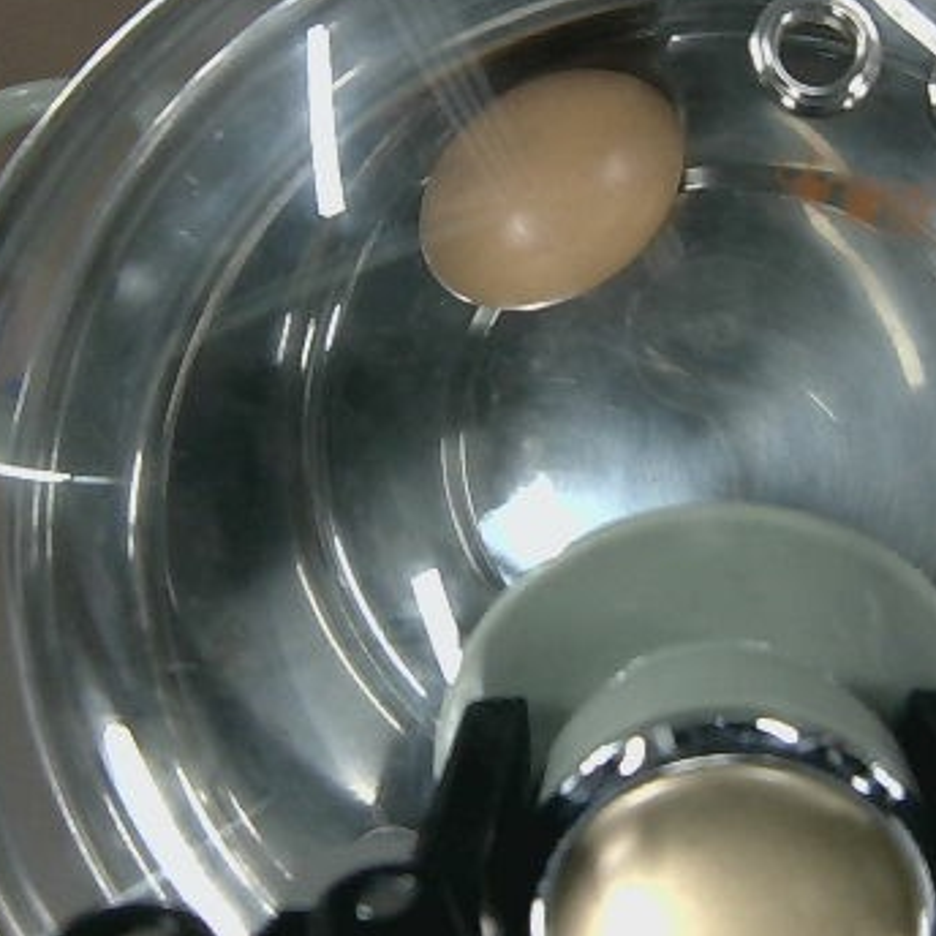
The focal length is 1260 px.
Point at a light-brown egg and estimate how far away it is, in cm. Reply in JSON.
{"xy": [550, 191], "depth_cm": 24.9}
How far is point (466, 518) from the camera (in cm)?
29.4
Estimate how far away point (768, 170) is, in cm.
26.3
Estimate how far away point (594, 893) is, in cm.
13.0
